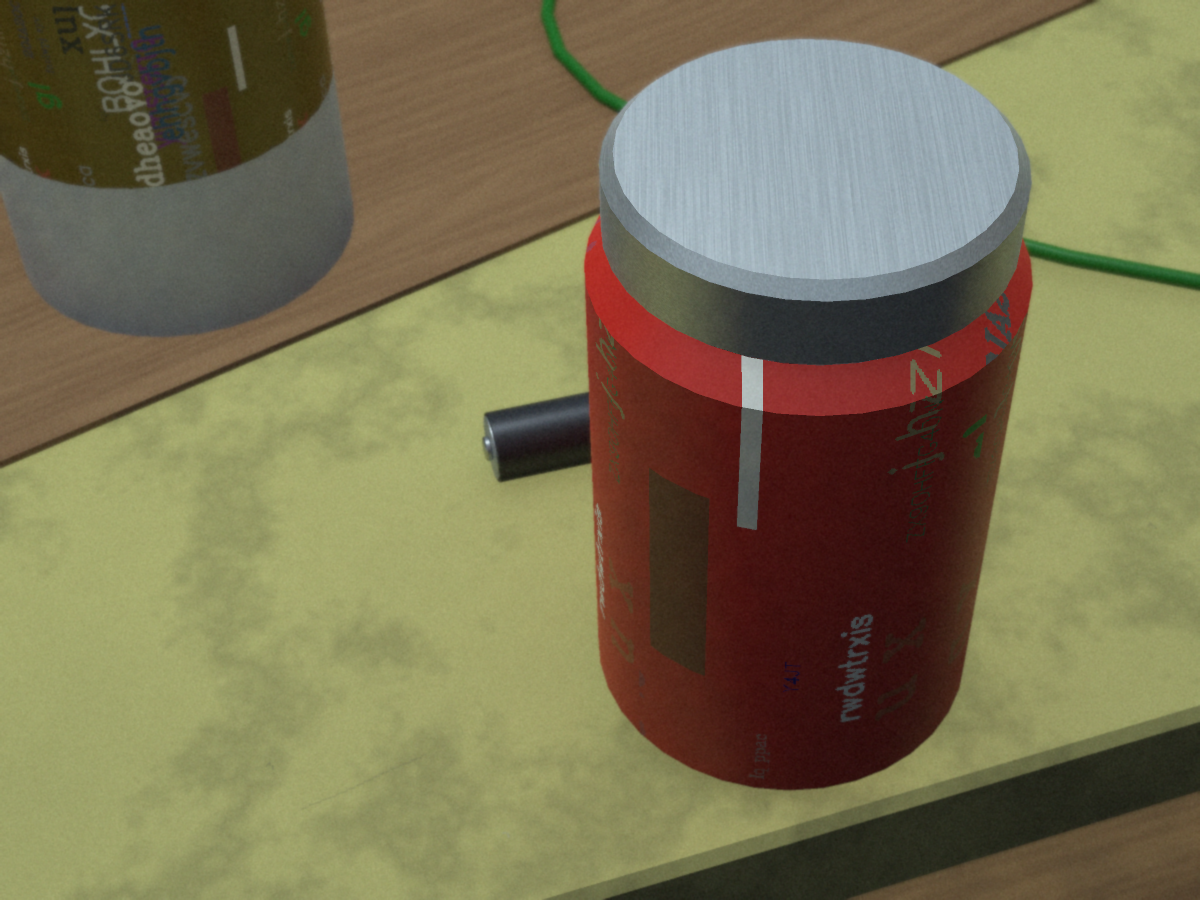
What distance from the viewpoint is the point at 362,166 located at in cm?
44.9

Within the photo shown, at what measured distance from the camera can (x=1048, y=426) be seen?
1.257 feet

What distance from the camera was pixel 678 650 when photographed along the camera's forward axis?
298 mm

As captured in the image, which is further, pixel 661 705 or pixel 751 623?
pixel 661 705

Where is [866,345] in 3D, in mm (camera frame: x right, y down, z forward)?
(35, -14, 248)

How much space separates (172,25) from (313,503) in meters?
0.096

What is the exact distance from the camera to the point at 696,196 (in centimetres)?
25.5

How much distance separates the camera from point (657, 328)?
0.854ft

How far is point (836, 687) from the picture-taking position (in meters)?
0.295

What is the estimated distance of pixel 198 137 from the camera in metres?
0.373

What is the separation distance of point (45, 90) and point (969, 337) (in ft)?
0.649

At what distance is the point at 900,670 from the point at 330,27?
27.1 centimetres

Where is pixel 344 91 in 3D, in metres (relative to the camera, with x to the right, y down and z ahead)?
(-0.064, -0.090, 0.471)

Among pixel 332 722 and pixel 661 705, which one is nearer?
pixel 661 705

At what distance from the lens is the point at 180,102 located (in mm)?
366

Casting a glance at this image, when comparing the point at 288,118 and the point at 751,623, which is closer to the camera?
the point at 751,623

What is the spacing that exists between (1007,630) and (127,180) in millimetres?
194

